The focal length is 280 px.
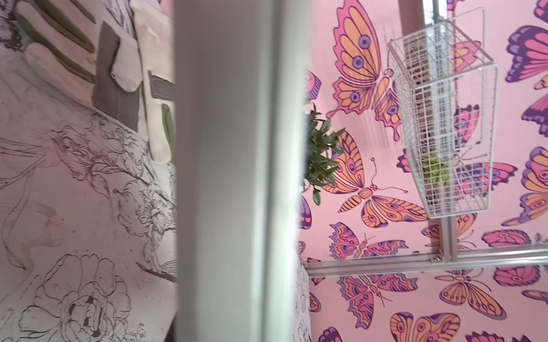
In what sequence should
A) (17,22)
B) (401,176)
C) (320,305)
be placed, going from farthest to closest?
(320,305) > (401,176) > (17,22)

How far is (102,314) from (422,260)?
92.9 cm

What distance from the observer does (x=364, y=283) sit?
985mm

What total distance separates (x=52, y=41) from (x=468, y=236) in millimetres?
1006

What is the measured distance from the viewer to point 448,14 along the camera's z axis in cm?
52.6

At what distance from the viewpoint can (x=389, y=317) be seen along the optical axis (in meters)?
0.901

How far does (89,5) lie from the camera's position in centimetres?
28.2

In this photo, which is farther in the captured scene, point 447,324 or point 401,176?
point 447,324

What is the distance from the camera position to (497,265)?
904 millimetres

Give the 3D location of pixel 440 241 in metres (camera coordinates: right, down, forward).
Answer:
(0.441, 0.181, 0.899)

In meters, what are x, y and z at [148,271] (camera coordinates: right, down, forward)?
(-0.143, 0.106, 0.301)

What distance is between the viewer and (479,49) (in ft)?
1.846

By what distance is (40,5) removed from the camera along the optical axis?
222 mm

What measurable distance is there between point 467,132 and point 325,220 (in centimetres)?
38.0

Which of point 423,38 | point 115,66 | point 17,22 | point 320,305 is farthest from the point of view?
point 320,305

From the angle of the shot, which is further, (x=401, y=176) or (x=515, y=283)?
(x=515, y=283)

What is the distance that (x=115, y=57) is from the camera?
0.307 meters

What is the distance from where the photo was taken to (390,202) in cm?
82.6

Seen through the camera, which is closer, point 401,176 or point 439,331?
point 401,176

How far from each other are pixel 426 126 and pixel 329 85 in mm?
190

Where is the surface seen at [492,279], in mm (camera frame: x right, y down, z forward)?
(554, 266, 889)

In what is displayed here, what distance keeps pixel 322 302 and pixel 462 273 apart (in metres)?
0.388

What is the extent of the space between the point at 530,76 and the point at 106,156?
71.8 centimetres
